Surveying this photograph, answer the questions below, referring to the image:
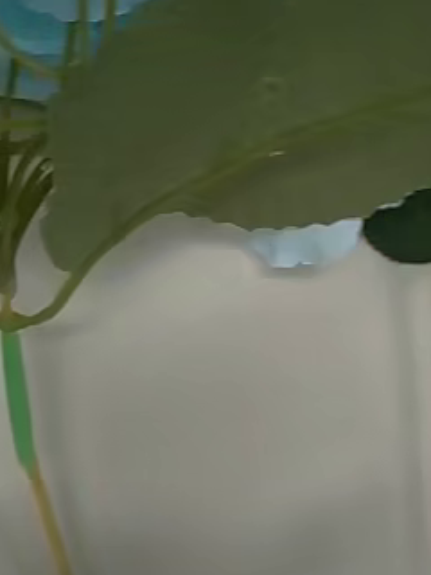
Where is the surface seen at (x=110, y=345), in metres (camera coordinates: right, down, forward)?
(-0.026, 0.014, 0.177)

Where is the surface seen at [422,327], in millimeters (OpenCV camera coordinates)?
(63, 12, 215)

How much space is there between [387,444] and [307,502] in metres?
0.030

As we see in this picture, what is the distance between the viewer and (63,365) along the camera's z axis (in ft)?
0.568

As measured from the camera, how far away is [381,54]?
0.096 metres

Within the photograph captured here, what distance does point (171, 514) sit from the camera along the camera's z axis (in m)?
0.195

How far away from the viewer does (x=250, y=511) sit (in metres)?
0.205

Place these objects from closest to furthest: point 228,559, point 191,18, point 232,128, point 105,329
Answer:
1. point 191,18
2. point 232,128
3. point 105,329
4. point 228,559

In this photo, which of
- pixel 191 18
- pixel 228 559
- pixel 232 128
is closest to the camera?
pixel 191 18

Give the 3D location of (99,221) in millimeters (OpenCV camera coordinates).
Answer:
(-21, -12, 128)

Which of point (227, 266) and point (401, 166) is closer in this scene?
point (401, 166)

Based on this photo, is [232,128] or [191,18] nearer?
[191,18]

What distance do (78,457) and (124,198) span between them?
8.3 centimetres

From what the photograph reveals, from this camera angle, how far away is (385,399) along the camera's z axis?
0.215 metres

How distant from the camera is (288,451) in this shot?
0.206 metres

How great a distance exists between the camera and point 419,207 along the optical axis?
0.620ft

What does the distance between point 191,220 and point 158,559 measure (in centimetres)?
9.4

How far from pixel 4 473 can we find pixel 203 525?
59 millimetres

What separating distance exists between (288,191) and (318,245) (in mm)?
25

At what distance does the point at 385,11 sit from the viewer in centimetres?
8.8

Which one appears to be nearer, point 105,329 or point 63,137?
point 63,137

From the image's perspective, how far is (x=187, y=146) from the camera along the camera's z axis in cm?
11.4

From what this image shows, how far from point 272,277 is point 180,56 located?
0.334 ft
